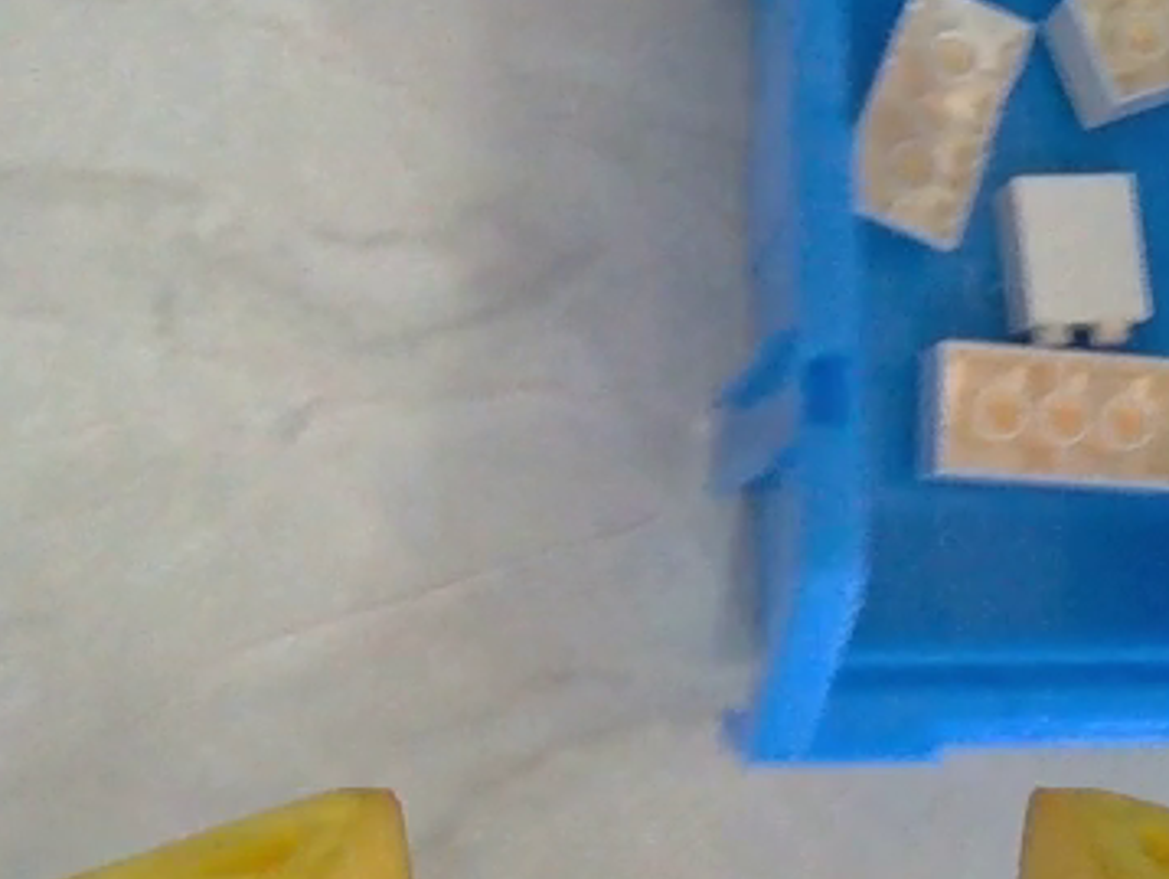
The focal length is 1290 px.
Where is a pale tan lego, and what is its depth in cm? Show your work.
Location: (1030, 416)
Edges: (1056, 485), (1065, 351)
Apparent size = √((1065 - 1056)² + (485 - 351)²) = 134 px
Physical size ≈ 3.2 cm
Depth = focal length × physical size / apparent size = 1290 × 3.2 / 134 = 30.8 cm
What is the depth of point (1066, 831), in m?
0.081
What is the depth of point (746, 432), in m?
0.265
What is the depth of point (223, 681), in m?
0.294
